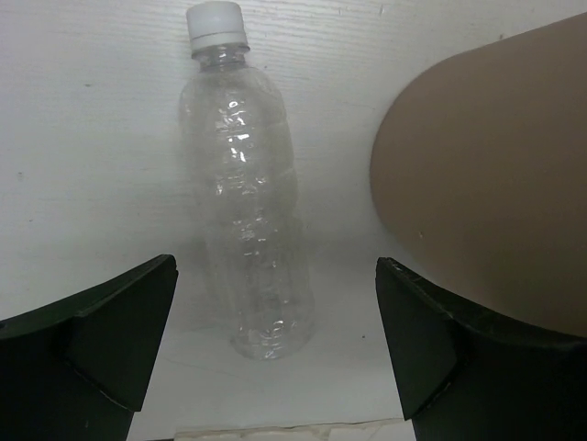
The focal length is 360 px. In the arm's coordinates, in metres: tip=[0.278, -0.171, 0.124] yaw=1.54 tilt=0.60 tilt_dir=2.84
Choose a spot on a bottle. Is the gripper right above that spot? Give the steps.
Bottle: pixel (235, 130)
Going straight down, the gripper lands at: (258, 219)
Gap right in the picture ≈ -0.011 m
Gap up in the picture ≈ 0.051 m
Picture right, in the arm's axes = (cos(yaw), sin(yaw)) = (cos(1.54), sin(1.54)) = (0.031, 1.000)
Picture up, in the arm's axes = (-sin(yaw), cos(yaw)) = (-1.000, 0.031)
Move = gap right × picture right + gap up × picture up = -0.011 × (0.031, 1.000) + 0.051 × (-1.000, 0.031) = (-0.051, -0.009) m
New position = tip + move = (0.278, -0.171) + (-0.051, -0.009) = (0.227, -0.180) m
Distance to move = √((-0.051)² + (-0.009)²) = 0.052 m
Lined up (within 0.02 m)? 0.052 ≥ 0.02, so no
